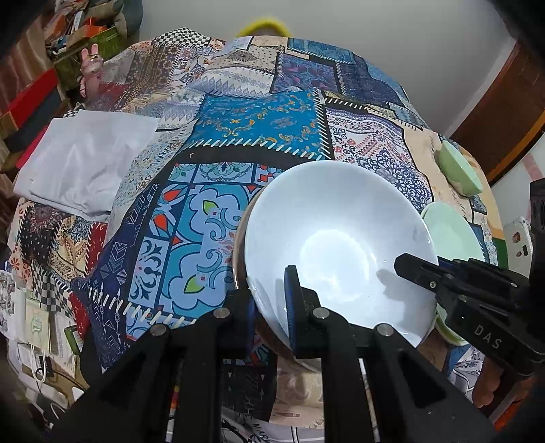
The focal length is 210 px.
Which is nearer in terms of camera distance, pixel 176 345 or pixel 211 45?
pixel 176 345

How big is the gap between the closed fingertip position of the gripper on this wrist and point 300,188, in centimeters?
6.0

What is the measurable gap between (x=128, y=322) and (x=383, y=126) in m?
0.437

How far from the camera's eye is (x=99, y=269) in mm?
144

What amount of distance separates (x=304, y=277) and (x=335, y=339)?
8.1 centimetres

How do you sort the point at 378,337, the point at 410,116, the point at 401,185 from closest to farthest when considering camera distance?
the point at 378,337
the point at 401,185
the point at 410,116

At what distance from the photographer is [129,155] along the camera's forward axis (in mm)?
347

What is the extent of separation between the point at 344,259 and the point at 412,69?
191.5 cm

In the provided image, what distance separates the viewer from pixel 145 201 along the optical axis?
187mm

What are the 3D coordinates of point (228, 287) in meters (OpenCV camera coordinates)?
(-0.036, 0.053, 0.157)

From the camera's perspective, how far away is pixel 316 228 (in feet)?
0.507

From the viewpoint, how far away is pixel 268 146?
237 millimetres

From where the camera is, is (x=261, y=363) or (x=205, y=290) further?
(x=205, y=290)

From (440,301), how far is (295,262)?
0.338 ft

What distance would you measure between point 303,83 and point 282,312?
1.704 ft

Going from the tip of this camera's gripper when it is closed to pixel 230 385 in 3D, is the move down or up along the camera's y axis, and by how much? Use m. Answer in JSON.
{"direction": "down", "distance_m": 0.091}

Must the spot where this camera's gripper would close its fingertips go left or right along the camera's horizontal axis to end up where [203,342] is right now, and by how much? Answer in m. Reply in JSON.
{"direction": "left", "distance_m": 0.023}

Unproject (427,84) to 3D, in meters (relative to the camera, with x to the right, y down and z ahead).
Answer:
(1.371, -1.206, 1.169)

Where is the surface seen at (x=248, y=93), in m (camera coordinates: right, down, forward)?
(-0.058, -0.293, 0.420)

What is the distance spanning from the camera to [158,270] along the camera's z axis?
15.5cm

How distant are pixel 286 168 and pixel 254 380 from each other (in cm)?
20.7

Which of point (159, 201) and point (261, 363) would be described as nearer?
point (261, 363)

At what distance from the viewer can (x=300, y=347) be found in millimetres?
63

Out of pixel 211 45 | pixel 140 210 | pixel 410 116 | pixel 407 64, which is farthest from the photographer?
pixel 407 64

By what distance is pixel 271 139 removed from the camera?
24.4 centimetres

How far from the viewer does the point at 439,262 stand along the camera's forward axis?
0.393 feet

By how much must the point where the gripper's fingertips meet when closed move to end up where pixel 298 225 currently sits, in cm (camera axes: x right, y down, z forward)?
(1.8, -3.1, 1.5)
